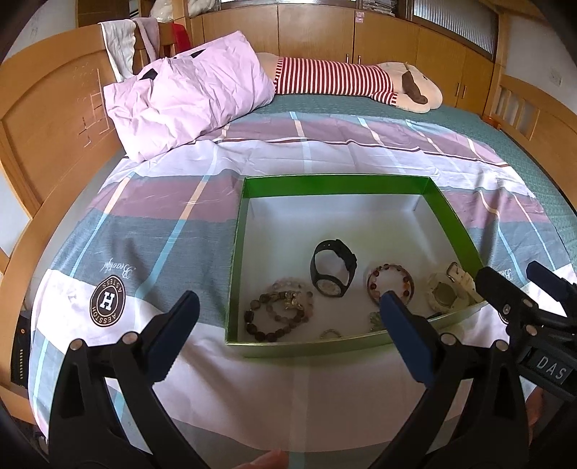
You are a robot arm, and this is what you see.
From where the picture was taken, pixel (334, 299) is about 0.242m away.
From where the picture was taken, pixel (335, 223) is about 0.320m away.
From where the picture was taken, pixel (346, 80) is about 0.770m away.
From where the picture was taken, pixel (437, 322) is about 0.160m away.
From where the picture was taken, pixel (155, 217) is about 0.341m away.
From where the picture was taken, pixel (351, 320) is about 0.225m away.
